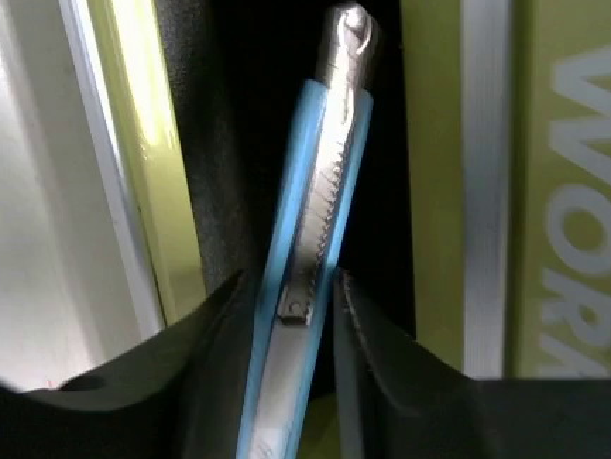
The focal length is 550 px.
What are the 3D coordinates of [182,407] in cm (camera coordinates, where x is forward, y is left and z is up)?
(7.0, 1.5, -2.2)

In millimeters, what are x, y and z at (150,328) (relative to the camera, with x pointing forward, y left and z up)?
(162, 45, -29)

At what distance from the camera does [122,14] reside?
12.2cm

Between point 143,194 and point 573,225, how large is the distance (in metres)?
0.10

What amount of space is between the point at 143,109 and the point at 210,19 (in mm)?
80

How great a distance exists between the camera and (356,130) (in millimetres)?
142

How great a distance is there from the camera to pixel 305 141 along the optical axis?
141 mm

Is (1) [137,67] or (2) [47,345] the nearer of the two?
(1) [137,67]

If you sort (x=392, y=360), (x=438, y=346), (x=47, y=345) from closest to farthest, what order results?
(x=392, y=360), (x=438, y=346), (x=47, y=345)

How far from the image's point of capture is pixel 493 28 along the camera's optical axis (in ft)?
0.35

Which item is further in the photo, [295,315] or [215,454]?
[295,315]

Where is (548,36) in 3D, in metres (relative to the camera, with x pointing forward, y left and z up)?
(0.097, -0.044, 0.035)

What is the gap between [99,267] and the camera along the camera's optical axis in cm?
22.2

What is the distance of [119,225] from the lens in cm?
15.1

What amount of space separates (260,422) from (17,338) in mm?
116

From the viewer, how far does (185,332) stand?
9.9cm

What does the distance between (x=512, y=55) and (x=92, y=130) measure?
0.330 ft

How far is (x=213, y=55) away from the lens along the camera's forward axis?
0.20 m

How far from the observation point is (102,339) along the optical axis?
23.3cm

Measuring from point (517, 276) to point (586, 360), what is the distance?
0.02 metres

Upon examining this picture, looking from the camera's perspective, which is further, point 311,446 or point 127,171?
point 311,446

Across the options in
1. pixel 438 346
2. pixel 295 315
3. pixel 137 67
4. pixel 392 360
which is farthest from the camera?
pixel 438 346

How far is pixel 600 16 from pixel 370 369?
2.65 inches
